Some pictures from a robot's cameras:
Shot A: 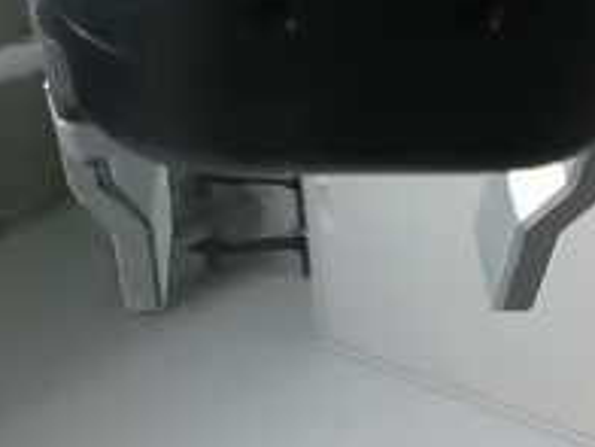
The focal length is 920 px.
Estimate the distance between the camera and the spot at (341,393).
6 feet
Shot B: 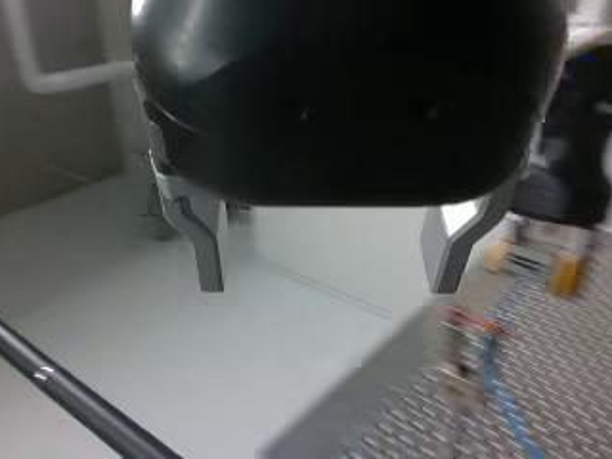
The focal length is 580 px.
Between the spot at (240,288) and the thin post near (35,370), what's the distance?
4 feet
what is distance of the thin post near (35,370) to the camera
2 feet
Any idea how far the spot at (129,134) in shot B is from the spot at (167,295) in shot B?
4 feet
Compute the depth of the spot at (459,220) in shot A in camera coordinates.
5 feet
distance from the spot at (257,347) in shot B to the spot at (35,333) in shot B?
2 feet
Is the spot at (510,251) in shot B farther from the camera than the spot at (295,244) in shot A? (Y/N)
N
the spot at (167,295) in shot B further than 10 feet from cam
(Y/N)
N
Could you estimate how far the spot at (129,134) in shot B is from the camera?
9 feet
